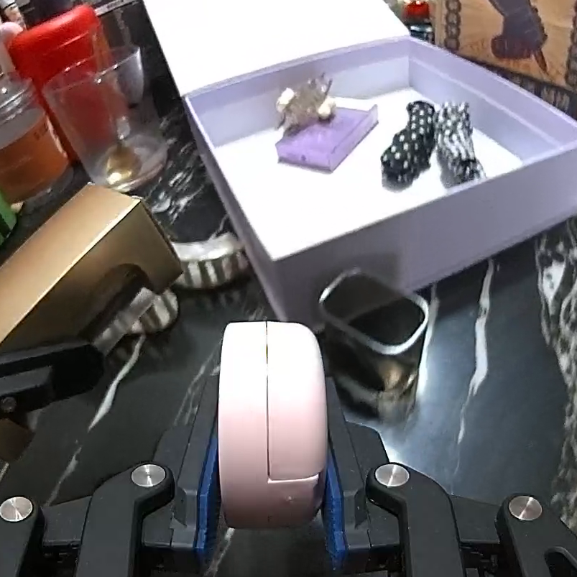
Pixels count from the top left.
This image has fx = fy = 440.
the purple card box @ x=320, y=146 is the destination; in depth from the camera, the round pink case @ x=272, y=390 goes farther
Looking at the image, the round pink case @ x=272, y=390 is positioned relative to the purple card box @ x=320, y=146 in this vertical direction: down.
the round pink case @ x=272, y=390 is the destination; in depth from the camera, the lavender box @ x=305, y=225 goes closer
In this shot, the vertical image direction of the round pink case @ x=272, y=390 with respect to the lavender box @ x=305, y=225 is down.
